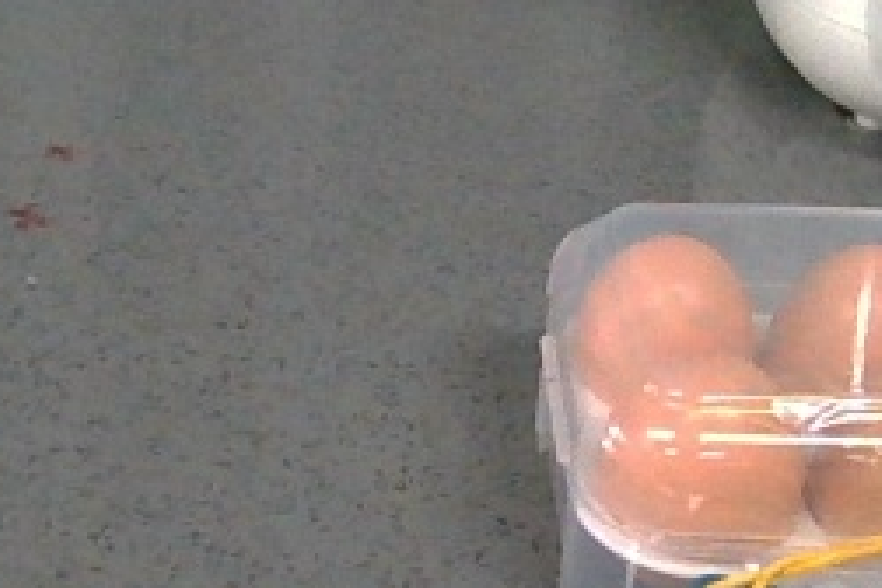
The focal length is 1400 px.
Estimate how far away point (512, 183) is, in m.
0.49
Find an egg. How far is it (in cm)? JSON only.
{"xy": [670, 302], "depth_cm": 31.1}
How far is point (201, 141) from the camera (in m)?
0.51
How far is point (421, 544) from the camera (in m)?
0.33
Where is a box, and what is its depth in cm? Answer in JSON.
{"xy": [810, 442], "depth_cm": 27.0}
